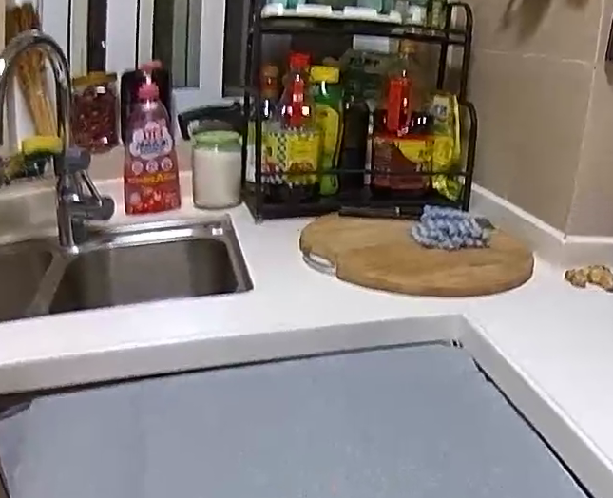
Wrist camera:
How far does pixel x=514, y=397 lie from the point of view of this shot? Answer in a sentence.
Pixel x=514, y=397 sits about 22.2 in away.
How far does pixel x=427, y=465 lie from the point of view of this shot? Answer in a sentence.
Pixel x=427, y=465 sits about 19.2 in away.
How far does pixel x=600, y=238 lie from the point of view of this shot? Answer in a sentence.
Pixel x=600, y=238 sits about 32.6 in away.
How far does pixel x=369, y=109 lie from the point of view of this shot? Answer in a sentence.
Pixel x=369, y=109 sits about 42.5 in away.
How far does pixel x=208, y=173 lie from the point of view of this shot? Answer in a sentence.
Pixel x=208, y=173 sits about 42.8 in away.
